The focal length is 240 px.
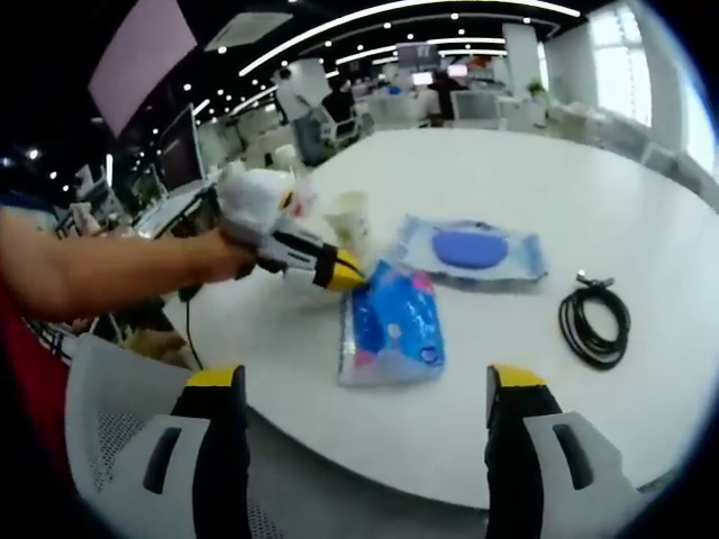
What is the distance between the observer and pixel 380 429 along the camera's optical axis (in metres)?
0.173

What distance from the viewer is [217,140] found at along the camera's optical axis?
4040mm

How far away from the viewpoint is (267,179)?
0.204 m

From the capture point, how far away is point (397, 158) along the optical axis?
679 millimetres

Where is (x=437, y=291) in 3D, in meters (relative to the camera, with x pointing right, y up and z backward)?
(0.088, -0.031, -0.276)

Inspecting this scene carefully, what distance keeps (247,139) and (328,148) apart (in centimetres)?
272.6

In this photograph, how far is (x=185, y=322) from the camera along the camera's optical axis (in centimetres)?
33.4

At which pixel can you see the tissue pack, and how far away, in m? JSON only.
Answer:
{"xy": [394, 326], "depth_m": 0.227}

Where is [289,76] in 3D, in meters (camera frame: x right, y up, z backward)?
(-1.164, 2.923, -2.703)

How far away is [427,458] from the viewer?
0.143 metres

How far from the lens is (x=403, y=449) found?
0.506 feet

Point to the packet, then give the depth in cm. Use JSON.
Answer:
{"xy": [472, 250], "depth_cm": 29.7}

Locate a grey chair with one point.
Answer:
[112,414]

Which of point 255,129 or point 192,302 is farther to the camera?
point 255,129

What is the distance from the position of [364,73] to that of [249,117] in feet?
10.218

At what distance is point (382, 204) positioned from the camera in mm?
468

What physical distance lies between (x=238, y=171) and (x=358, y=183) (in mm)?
426

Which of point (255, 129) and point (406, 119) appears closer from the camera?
point (406, 119)

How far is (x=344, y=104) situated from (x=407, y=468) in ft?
10.489

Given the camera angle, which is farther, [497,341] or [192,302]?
[192,302]

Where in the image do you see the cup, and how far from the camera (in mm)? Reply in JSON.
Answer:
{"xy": [347, 219], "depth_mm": 317}

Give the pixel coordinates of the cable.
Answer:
(594, 320)
